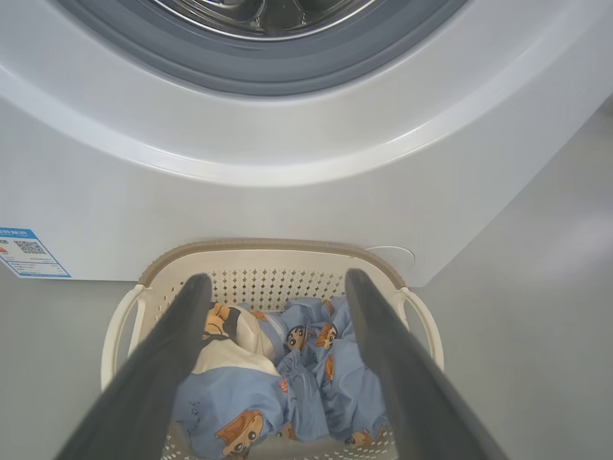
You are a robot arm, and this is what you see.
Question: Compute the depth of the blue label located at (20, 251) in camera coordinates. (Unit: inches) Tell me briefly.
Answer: Depth: 13.5in.

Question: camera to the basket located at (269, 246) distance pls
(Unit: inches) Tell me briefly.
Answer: Approximately 14.4in.

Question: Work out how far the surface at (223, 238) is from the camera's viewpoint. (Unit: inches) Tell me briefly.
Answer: The surface at (223, 238) sits about 14.1in away.

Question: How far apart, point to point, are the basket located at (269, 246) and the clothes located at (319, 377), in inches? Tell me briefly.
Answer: roughly 6.3in

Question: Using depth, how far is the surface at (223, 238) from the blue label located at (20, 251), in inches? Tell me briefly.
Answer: I'd say 9.6in.

